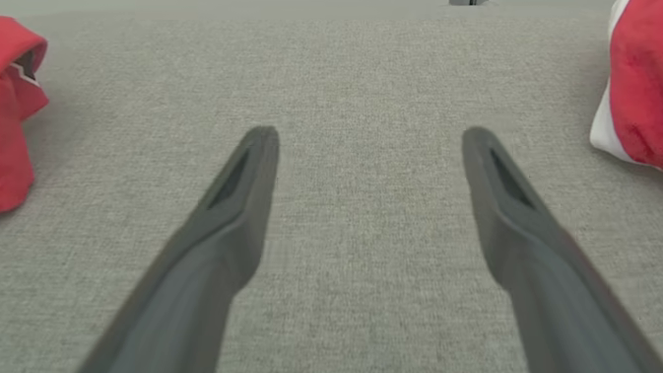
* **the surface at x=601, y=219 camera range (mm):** 204
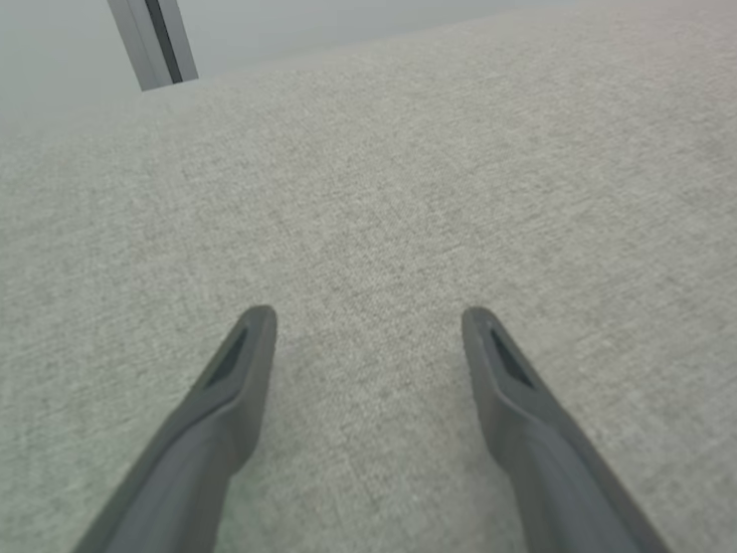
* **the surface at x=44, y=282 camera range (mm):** 140
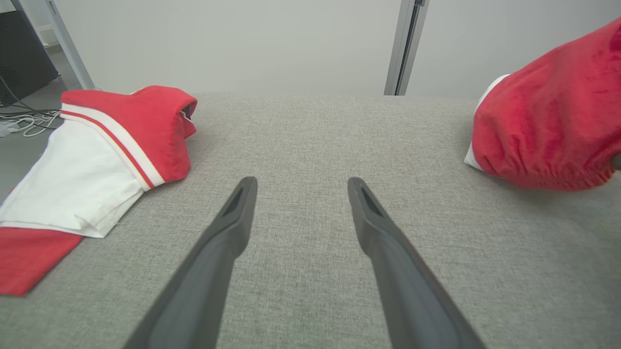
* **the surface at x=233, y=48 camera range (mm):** 661
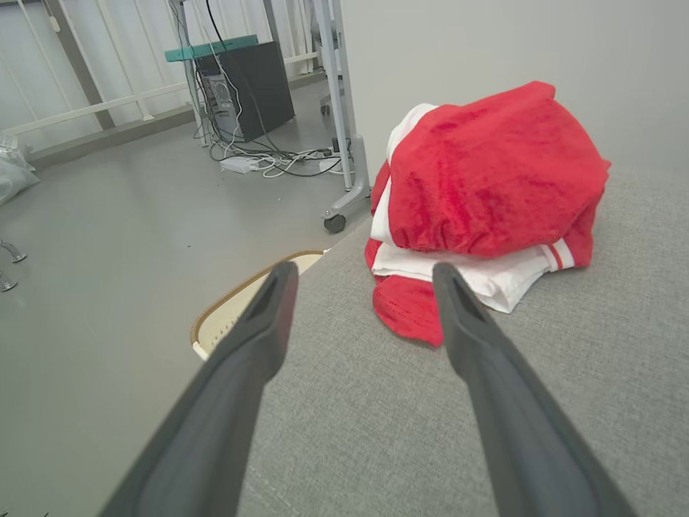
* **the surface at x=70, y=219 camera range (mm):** 1465
